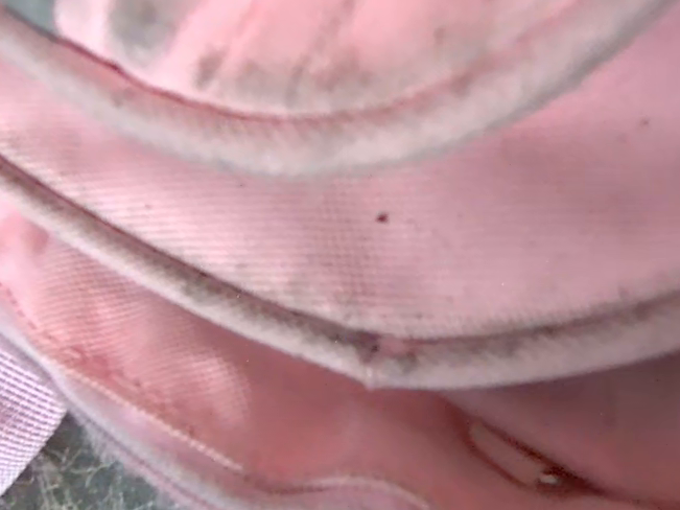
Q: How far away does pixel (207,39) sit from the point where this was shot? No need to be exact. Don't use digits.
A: Three inches
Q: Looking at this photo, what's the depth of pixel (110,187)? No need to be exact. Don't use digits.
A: Four inches
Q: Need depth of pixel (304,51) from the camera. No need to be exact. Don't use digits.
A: Three inches
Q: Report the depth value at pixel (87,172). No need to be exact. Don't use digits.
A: Four inches
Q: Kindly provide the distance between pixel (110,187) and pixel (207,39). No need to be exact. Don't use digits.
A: One inch
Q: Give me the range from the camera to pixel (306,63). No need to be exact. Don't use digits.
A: Three inches
